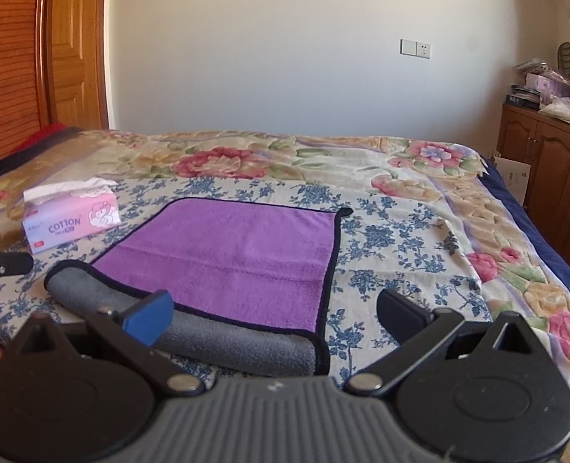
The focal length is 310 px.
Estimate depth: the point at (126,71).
163.4 cm.
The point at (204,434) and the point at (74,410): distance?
2.6 cm.
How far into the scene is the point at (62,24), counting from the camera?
112.2 cm.
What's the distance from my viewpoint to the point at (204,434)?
4.3 cm.
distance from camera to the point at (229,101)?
165.7 cm.
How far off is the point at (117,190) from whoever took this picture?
56.8 cm.
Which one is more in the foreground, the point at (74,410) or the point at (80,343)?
The point at (74,410).
